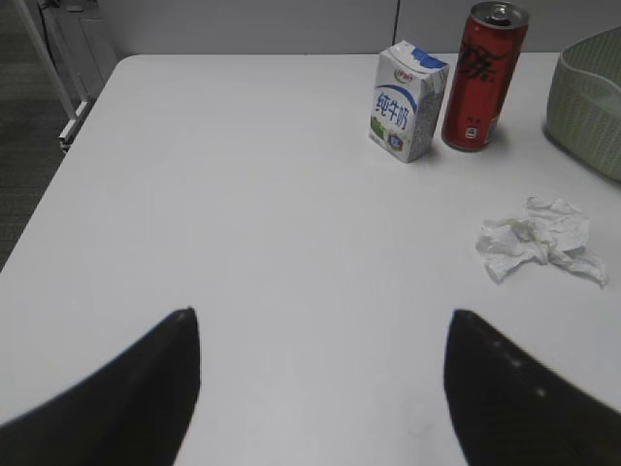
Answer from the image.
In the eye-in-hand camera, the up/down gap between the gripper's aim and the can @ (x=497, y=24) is 0.085 m up.
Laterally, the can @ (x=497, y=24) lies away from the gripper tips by 0.162 m to the right.
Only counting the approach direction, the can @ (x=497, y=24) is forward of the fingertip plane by 0.369 m.
